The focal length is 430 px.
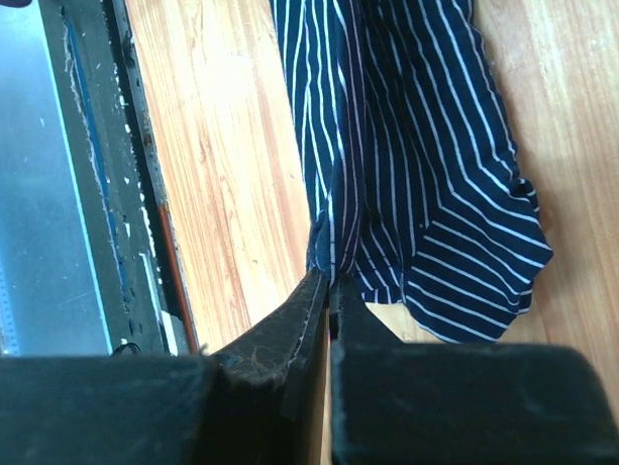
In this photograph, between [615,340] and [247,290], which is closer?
[615,340]

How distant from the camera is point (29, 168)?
0.55m

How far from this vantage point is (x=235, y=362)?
76mm

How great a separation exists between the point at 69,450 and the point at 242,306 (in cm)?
26.5

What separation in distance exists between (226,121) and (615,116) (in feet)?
0.70

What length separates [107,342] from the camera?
1.469 feet

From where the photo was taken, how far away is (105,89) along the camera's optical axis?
0.39 metres

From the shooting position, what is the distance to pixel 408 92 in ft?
0.58

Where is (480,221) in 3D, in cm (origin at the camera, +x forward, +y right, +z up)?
(16.1, 6.6, 0.4)

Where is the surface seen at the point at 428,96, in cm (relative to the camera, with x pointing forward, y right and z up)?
(17.2, 4.9, 5.6)

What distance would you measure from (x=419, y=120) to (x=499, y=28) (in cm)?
4.5

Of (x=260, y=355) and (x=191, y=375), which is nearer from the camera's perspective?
(x=191, y=375)

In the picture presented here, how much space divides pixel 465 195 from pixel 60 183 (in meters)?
0.46

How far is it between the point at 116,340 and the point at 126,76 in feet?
0.79

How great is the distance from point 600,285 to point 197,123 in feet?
0.84

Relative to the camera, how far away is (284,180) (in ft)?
0.82

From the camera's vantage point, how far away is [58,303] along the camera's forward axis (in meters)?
0.54

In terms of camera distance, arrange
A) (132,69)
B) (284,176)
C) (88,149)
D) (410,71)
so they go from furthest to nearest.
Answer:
(88,149)
(132,69)
(284,176)
(410,71)

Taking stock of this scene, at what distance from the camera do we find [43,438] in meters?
0.03

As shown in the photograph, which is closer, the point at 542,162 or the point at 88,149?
the point at 542,162

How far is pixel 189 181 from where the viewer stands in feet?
1.04

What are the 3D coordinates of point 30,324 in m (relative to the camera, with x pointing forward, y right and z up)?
(0.623, -0.377, -0.125)

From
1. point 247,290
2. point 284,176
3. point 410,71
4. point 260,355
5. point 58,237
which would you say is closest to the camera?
point 260,355
